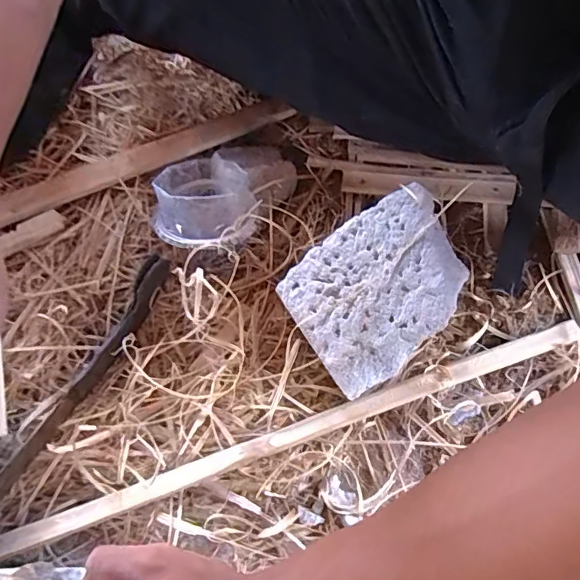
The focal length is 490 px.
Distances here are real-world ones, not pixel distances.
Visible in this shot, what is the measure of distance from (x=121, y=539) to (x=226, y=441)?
0.378 ft

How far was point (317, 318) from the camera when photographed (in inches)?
15.61

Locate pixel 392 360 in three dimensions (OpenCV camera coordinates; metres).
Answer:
(0.086, 0.060, 0.389)

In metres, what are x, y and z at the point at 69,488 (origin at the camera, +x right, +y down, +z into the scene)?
(-0.178, 0.168, 0.416)

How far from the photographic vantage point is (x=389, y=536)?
0.212 metres

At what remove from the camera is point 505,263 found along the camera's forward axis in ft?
1.467

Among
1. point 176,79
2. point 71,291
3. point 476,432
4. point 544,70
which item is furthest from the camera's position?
point 176,79

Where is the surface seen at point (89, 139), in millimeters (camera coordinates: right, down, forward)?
(-194, -142, 556)

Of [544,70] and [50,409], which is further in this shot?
[50,409]

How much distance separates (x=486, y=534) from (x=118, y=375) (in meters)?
0.373

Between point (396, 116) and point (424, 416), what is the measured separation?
28.0 cm

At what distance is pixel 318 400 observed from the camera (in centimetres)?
43.7

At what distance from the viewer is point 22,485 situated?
1.358ft

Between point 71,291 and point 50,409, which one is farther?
point 71,291

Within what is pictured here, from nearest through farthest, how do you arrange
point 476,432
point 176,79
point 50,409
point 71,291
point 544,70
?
point 544,70, point 476,432, point 50,409, point 71,291, point 176,79

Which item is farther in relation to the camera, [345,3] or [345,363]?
[345,3]

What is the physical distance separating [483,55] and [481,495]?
0.331m

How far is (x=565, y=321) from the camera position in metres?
0.408

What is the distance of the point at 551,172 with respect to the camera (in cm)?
37.7

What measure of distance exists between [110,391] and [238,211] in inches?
7.71

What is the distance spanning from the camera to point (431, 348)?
1.411 feet

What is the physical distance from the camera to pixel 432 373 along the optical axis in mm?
398

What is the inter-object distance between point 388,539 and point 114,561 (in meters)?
0.170
